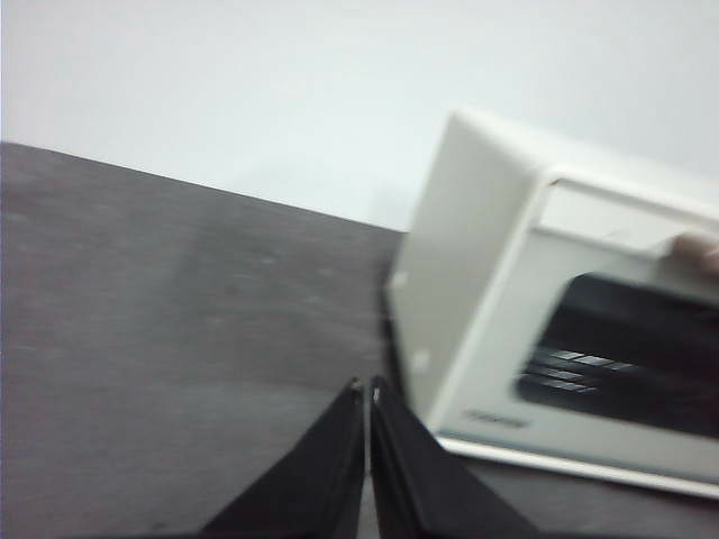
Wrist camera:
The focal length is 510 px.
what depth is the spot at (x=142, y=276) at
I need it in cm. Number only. 44.9
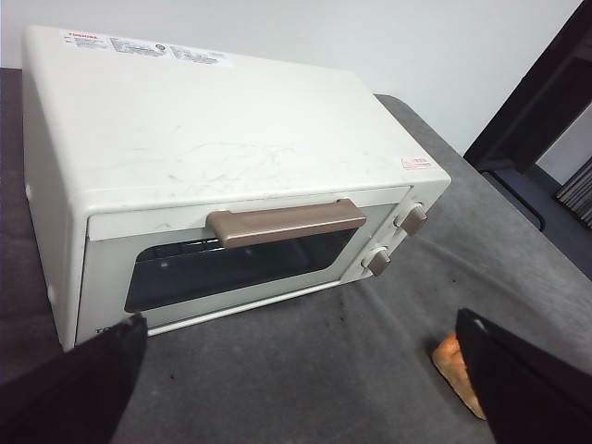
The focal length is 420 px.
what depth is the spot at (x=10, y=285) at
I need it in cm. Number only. 39.3
